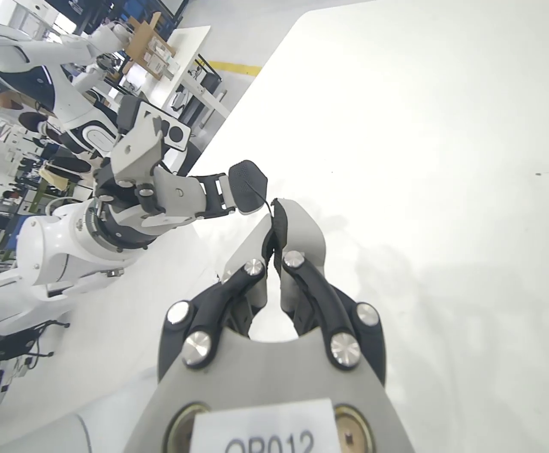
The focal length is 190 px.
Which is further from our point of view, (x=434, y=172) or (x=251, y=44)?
(x=251, y=44)

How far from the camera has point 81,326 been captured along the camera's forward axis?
2.134 metres

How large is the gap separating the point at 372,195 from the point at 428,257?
0.308 feet

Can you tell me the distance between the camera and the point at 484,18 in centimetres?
23.1

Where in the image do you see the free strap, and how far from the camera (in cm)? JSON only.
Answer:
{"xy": [257, 193], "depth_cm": 20.9}

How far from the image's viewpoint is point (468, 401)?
16.0cm

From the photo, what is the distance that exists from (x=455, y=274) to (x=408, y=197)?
0.091 meters

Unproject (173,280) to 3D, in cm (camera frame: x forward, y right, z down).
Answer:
(157.7, -93.9, 56.1)

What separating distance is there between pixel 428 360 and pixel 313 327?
0.190 m

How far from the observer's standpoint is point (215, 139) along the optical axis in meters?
0.506

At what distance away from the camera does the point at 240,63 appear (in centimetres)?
206.1

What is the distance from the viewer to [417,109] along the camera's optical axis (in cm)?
25.0

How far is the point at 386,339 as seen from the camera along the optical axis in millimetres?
202

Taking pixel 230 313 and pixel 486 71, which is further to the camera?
pixel 486 71

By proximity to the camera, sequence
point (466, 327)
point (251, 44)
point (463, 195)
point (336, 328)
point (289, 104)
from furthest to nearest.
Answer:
point (251, 44) → point (289, 104) → point (463, 195) → point (466, 327) → point (336, 328)

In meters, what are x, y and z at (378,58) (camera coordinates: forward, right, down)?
(0.302, 0.145, -0.245)

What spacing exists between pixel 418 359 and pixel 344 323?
195 mm

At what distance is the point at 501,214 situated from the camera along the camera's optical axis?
18.2cm
